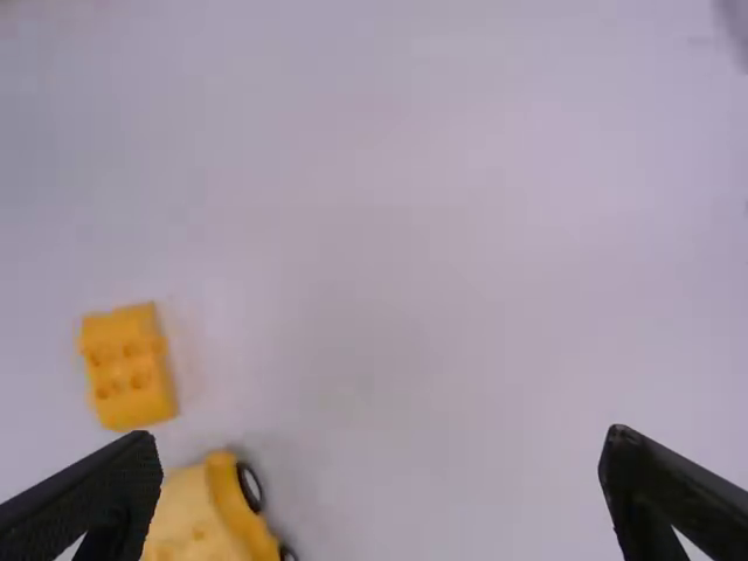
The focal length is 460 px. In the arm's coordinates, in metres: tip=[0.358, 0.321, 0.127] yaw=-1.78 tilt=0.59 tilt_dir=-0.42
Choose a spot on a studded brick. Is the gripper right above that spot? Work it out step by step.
Studded brick: at (130, 367)
Spot straight below the gripper: (339, 384)
Error right in the image ≈ -0.102 m
Error up in the image ≈ 0.012 m
Image right, in the arm's axes = (cos(yaw), sin(yaw)) = (cos(-1.78), sin(-1.78)) = (-0.208, -0.978)
Image up, in the arm's axes = (-sin(yaw), cos(yaw)) = (0.978, -0.208)
Move = error right * image right + error up * image up = -0.102 * (-0.208, -0.978) + 0.012 * (0.978, -0.208) = (0.033, 0.097) m
Target = tip + move = (0.358, 0.321) + (0.033, 0.097) = (0.391, 0.418) m
Length of the move = sqrt(0.033^2 + 0.097^2) = 0.102 m
Lined up (within 0.02 m)? 0.102 >= 0.02, so no
